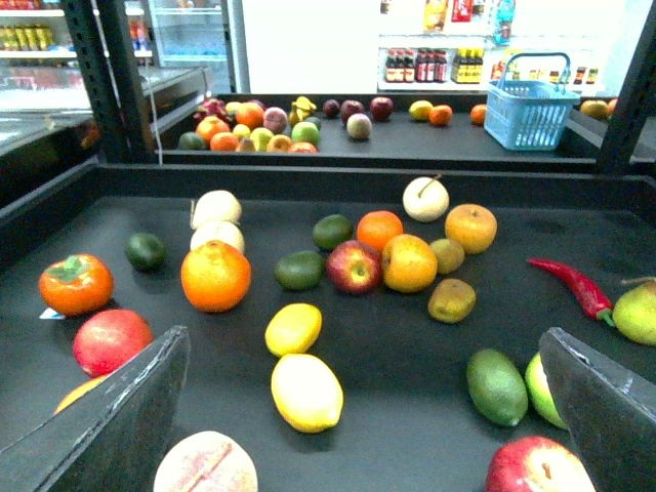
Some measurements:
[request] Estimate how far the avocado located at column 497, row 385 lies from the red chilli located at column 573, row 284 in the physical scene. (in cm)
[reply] approximately 29.8 centimetres
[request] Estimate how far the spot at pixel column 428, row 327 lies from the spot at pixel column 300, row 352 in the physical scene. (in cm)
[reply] approximately 19.0 centimetres
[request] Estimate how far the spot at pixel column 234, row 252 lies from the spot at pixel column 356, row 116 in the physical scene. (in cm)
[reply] approximately 90.9 centimetres
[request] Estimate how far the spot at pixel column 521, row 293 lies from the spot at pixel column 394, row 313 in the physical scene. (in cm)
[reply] approximately 21.4 centimetres
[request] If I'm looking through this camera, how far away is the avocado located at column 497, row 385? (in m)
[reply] approximately 0.442 metres
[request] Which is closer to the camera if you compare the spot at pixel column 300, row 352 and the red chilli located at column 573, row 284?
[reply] the spot at pixel column 300, row 352
